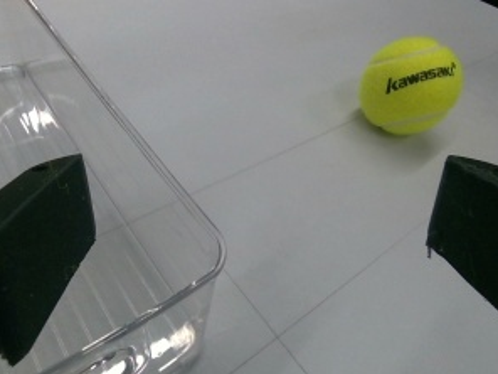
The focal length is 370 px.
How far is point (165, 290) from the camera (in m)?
0.167
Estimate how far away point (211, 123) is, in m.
0.253
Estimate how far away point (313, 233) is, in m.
0.203
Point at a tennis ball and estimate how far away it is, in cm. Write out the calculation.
Pixel: (411, 85)
Edges: (368, 64), (451, 105)
Size in the image = sqrt((451 - 368)**2 + (105 - 64)**2) = 93 px
Real size ~ 6.1 cm
Distance = focal length * real size / size in the image = 370 * 6.1 / 93 = 24.3 cm
